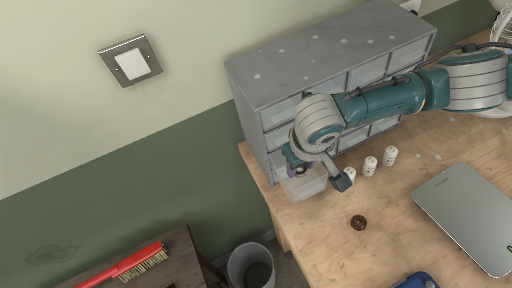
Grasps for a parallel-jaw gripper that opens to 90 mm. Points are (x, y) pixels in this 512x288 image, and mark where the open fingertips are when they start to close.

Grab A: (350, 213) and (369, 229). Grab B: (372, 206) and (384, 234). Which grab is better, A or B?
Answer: A

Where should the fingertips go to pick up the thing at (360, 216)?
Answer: [[346, 217], [371, 228]]

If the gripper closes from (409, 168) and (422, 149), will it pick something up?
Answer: No

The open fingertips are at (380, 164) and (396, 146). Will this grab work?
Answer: Yes

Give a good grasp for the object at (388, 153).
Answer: [[379, 152], [399, 160]]

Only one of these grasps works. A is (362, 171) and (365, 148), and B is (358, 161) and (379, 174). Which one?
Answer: B

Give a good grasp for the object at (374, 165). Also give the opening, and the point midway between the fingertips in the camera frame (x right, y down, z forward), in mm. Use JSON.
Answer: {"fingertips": [[359, 163], [379, 169]], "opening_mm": 49, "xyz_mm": [280, 56, 717]}

